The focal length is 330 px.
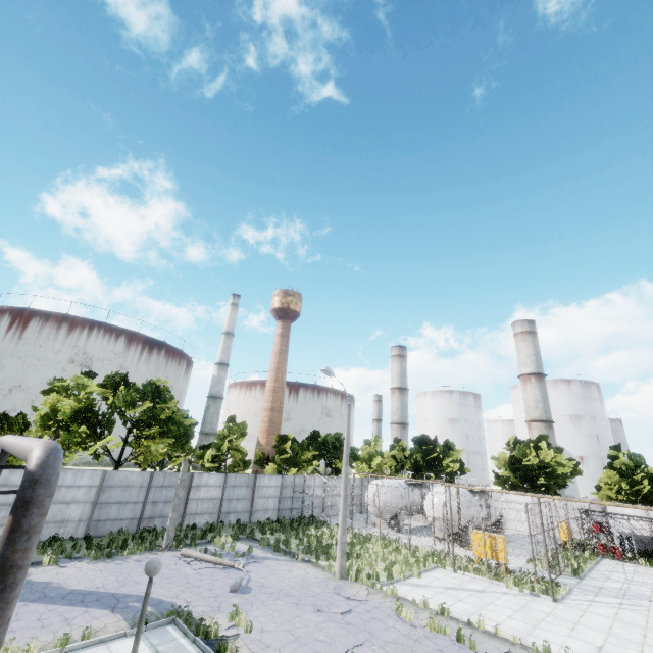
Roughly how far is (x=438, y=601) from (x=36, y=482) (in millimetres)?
16192

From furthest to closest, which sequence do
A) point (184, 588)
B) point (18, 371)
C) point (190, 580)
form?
point (18, 371), point (190, 580), point (184, 588)

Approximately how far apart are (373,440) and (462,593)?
29284 millimetres

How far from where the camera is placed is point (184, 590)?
531 inches

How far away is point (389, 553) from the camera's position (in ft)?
69.7

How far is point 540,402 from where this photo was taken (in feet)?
247

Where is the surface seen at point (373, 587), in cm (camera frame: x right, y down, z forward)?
(223, 1227, 1537)

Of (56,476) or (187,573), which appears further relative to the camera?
(187,573)

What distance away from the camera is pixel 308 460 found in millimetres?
35406

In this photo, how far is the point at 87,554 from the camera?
16250 millimetres

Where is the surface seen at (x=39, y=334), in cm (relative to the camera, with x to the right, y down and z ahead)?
(-6136, 163, 6975)

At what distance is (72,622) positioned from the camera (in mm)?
10453

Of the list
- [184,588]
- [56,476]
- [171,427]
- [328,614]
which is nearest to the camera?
[56,476]

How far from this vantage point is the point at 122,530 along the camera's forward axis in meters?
20.6

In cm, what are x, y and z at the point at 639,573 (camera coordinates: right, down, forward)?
(2065, 1634, 2156)

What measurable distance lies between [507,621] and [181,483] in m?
17.4

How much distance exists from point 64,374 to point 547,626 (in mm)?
85625

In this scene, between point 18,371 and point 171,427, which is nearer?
point 171,427

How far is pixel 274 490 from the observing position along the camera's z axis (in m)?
29.2

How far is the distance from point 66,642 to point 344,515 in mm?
11507

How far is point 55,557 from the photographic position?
15.3 metres

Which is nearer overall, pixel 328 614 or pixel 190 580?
pixel 328 614

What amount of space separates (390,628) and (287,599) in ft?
14.0
